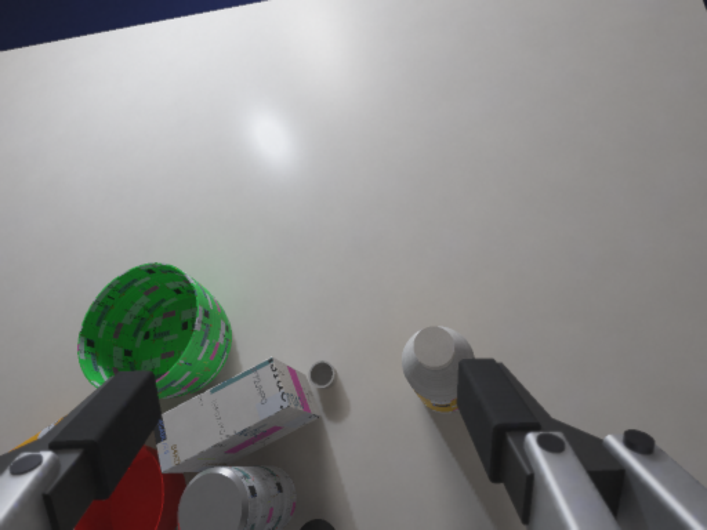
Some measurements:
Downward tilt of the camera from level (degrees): 62°
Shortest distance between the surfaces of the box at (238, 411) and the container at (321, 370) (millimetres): 6 mm
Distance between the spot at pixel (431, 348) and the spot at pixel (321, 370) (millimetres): 226 mm
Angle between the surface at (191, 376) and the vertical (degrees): 4°
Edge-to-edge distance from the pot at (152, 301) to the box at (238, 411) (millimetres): 36 mm
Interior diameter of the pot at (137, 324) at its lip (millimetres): 149 mm
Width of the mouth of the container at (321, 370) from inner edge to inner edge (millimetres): 27 mm
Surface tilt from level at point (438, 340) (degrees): 0°
